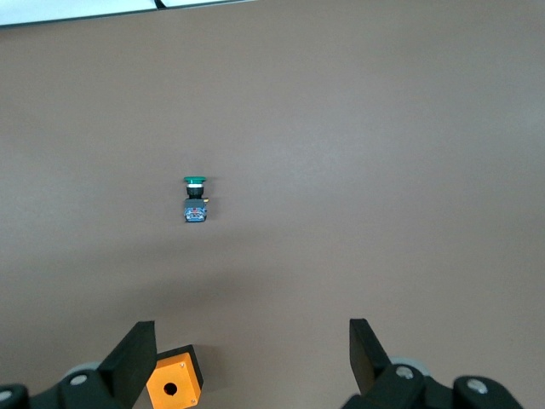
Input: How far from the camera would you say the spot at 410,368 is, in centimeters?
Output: 10.5 cm from the camera.
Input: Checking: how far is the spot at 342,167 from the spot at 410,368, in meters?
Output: Best guess: 0.513 m.
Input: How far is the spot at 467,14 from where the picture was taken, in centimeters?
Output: The spot at 467,14 sits about 59.0 cm away.
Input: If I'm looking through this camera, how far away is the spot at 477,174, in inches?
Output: About 23.9 in from the camera.
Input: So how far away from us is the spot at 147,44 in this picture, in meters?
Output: 0.570 m or so.
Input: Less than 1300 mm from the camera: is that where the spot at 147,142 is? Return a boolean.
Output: true
